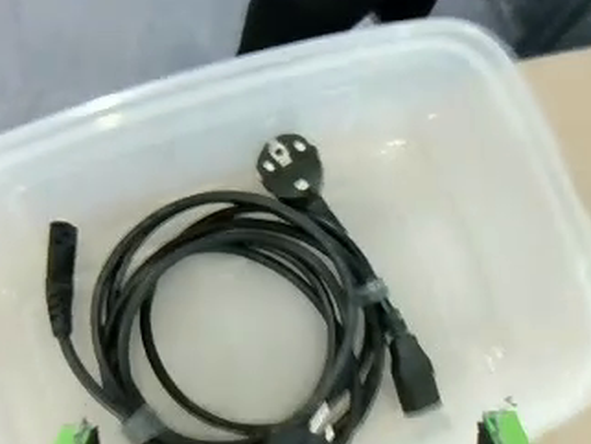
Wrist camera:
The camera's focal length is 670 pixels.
1. Tell me which of point x=177, y=35 and point x=391, y=96 is more distant from the lens.
Farther: point x=177, y=35
2. Can you see whether point x=529, y=177 or point x=133, y=72 is farther from the camera?
Point x=133, y=72 is further.
3. Verify: point x=201, y=39 has smaller depth from the camera than point x=400, y=188.
No.
4. What's the spatial distance between point x=400, y=188 and point x=177, y=35? Answer in centimetres.
Just about 110.6 centimetres.
